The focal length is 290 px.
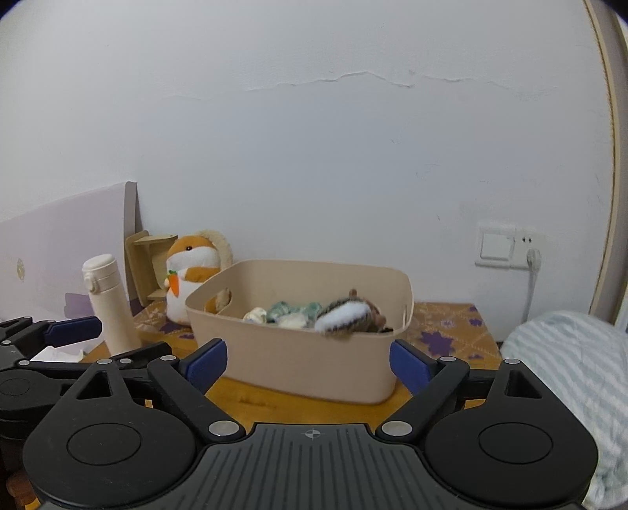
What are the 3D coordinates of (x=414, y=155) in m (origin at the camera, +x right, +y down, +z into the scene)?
(0.190, -0.226, 0.498)

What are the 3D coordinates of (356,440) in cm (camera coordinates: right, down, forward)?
(0.9, 3.4, 5.4)

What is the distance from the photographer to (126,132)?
22.66 inches

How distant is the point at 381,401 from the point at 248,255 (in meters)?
0.43

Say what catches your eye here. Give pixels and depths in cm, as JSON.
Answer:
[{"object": "striped plush", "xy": [345, 316], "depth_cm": 27.5}, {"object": "beige container", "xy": [298, 365], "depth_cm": 32.9}]

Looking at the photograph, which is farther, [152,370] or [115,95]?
[115,95]

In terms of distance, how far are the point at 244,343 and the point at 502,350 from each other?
0.44m

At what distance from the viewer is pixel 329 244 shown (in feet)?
1.95

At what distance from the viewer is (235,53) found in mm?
472

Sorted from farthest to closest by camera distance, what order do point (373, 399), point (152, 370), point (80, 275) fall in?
point (80, 275) > point (373, 399) > point (152, 370)

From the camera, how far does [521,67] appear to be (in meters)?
0.37

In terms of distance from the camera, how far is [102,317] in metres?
0.38

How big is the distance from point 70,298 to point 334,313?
886mm

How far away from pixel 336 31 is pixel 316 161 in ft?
0.94

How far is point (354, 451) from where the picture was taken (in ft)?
0.17

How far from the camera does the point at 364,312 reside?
0.933 feet

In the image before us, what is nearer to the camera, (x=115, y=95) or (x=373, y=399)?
(x=373, y=399)

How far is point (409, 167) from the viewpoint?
0.51 metres
